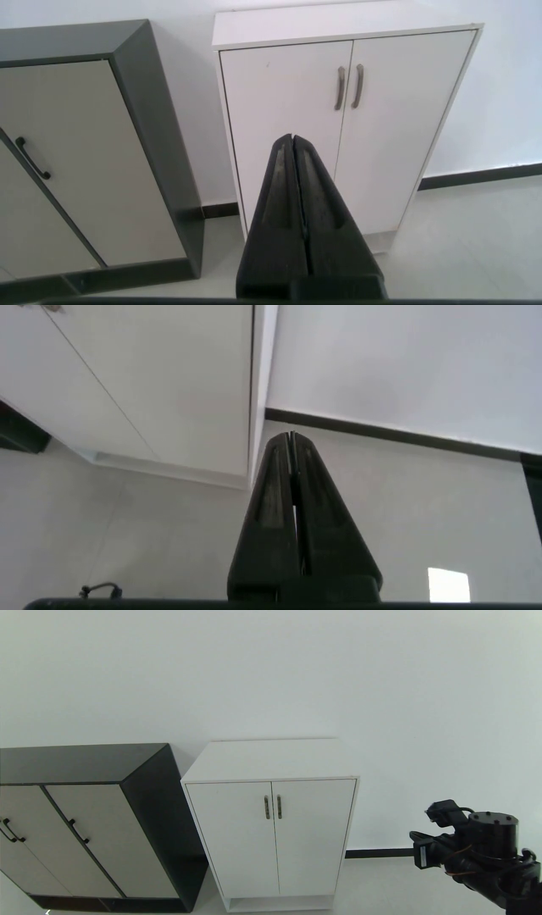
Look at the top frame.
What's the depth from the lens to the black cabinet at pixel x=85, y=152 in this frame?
I'd say 518 mm.
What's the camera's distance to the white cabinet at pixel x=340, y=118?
The depth is 540 mm.
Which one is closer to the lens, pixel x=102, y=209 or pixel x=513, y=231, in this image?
Pixel x=102, y=209 sits closer.
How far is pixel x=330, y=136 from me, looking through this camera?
Approximately 562 mm.
